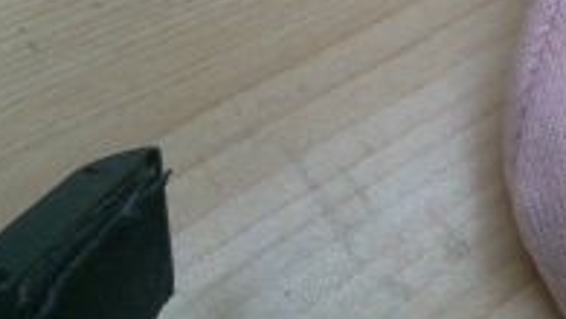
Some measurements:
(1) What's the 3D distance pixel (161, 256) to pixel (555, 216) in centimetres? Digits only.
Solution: 8.2
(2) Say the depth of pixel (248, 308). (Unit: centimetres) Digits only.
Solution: 13.7
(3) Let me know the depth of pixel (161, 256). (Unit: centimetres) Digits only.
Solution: 9.5
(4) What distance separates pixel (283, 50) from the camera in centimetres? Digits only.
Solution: 16.2
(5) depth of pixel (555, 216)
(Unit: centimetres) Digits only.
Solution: 12.7
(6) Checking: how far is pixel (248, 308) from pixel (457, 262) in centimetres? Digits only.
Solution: 4.7
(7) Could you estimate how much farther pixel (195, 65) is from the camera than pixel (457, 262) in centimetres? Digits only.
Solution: 2.3
